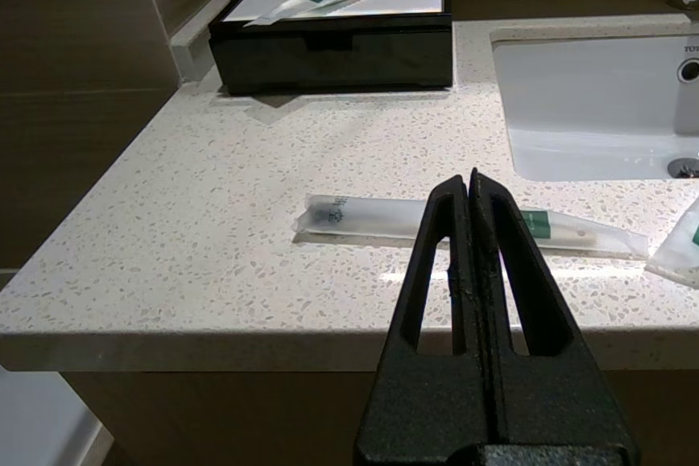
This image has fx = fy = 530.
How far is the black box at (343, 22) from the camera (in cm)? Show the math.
True size ~ 21.0 cm
Edges: (209, 29), (451, 17)
Size in the image = sqrt((451 - 209)**2 + (29 - 17)**2) = 242 px
Depth = focal length * true size / size in the image = 530 * 21.0 / 242 = 46.0 cm
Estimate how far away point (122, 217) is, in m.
0.360
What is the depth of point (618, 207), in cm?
34.1
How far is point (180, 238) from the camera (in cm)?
34.0
